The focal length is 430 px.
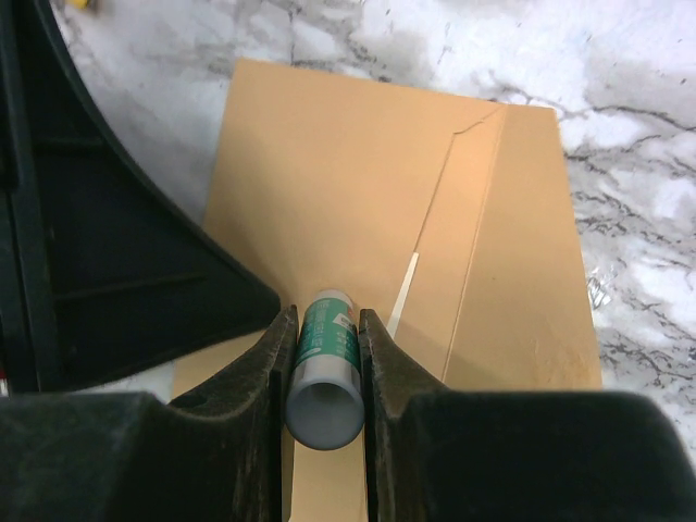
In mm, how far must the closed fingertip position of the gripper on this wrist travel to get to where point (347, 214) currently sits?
45

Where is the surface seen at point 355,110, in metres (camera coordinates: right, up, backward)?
(0.001, 0.061, -0.170)

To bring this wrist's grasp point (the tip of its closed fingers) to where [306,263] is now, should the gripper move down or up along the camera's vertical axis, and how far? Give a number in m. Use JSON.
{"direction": "up", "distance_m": 0.020}

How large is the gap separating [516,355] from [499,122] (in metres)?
0.091

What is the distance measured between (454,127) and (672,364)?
0.124 m

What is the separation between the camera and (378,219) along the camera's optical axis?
0.170 metres

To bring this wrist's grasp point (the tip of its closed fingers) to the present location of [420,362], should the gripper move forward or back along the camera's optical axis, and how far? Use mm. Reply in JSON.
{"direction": "forward", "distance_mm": 21}

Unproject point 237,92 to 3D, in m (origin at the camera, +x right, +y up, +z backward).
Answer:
(-0.047, 0.071, -0.175)

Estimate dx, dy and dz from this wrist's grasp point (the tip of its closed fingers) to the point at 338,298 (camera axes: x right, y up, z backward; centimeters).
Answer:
(0.1, 0.7, -0.6)

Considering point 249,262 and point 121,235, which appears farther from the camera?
point 249,262

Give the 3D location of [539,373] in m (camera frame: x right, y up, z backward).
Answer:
(0.074, -0.043, -0.166)

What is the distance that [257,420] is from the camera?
7.6 centimetres

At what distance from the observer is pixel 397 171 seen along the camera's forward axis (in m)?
0.169

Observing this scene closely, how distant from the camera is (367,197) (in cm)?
17.0

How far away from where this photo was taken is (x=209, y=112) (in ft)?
0.581

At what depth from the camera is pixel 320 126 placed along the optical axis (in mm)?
172

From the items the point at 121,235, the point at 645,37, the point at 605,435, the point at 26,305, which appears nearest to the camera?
the point at 605,435

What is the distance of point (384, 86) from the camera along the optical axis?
169 mm

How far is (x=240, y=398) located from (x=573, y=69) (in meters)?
0.167

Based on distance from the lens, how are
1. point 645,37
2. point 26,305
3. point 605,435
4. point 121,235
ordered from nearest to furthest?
1. point 605,435
2. point 26,305
3. point 121,235
4. point 645,37

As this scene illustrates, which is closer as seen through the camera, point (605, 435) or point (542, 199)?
point (605, 435)

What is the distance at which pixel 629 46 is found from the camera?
15.9cm

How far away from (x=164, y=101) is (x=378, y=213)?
0.337 ft

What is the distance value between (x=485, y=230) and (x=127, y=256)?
0.410ft

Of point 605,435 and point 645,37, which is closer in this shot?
point 605,435

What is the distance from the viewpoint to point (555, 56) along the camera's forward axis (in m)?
0.162
